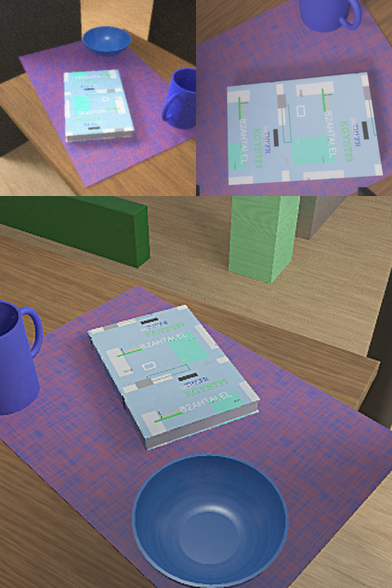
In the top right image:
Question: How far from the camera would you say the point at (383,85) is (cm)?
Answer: about 40.2 cm

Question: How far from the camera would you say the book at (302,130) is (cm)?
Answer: about 37.5 cm

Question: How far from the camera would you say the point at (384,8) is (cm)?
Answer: about 43.4 cm

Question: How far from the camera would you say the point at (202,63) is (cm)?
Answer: about 44.1 cm

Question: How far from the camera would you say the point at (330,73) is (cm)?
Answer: about 41.5 cm

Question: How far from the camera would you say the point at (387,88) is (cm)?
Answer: about 40.1 cm

